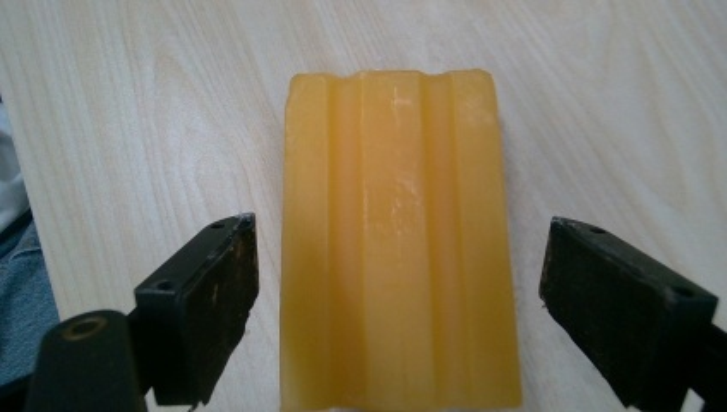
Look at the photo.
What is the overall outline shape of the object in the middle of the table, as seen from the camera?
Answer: It has a roughly rectangular outline.
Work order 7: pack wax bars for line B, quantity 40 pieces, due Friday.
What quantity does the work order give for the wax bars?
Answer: The work order gives a quantity of 40 pieces.
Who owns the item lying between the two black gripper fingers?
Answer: The photo can't tell who owns it.
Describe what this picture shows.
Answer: A yellow-orange block with lengthwise ridges and grooves lies on a light wood-grain table between two black gripper fingers, with a bit of blue denim visible at the left edge.
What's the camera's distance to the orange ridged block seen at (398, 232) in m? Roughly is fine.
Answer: 0.11 m.
